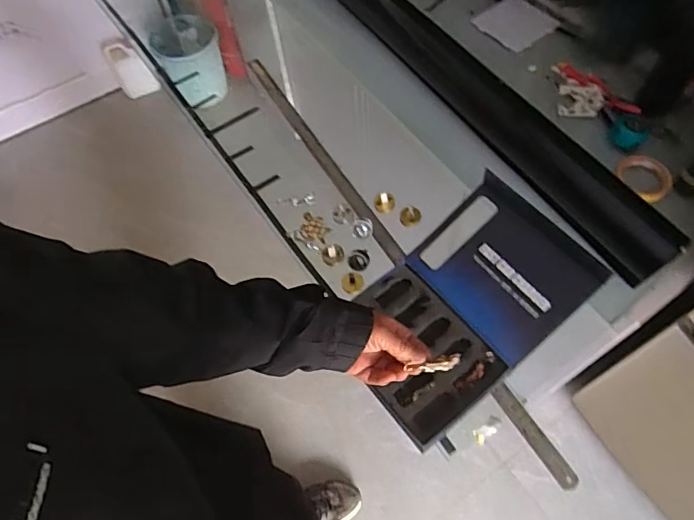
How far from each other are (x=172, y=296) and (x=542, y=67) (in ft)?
3.062

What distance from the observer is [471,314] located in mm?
755

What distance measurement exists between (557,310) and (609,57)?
2.197 ft

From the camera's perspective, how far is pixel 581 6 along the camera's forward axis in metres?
1.057

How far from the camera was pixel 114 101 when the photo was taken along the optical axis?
2172 mm

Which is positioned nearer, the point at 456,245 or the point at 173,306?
the point at 173,306

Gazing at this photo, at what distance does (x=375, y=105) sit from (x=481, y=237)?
521 millimetres

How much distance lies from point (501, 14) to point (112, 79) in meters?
1.701

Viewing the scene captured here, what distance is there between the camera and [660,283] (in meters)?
0.795

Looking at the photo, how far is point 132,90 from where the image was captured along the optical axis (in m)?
2.142

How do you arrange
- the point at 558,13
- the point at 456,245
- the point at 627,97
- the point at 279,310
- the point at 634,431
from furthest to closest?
the point at 634,431 → the point at 558,13 → the point at 627,97 → the point at 456,245 → the point at 279,310

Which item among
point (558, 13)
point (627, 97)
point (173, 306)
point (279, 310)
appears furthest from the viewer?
point (558, 13)

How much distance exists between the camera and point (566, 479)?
666 mm

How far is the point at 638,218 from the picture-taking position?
2.611ft

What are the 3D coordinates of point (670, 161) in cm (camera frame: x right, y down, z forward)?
(59.1, -18.0, 87.3)

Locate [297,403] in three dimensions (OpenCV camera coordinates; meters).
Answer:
(-0.151, 0.440, 1.495)

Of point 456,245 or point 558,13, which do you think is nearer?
point 456,245

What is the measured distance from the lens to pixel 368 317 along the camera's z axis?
55.6 centimetres

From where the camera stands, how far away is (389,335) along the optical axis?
0.574 meters

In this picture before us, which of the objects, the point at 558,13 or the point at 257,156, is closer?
the point at 558,13

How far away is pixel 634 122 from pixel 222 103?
1624 millimetres

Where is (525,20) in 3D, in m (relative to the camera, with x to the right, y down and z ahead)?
(0.408, -0.547, 1.099)

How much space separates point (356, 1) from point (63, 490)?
126.7cm
